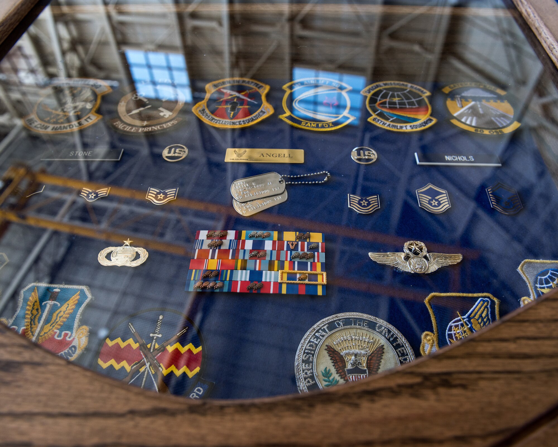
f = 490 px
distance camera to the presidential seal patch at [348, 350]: 12.9 inches
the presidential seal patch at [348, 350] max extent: 3.0 inches
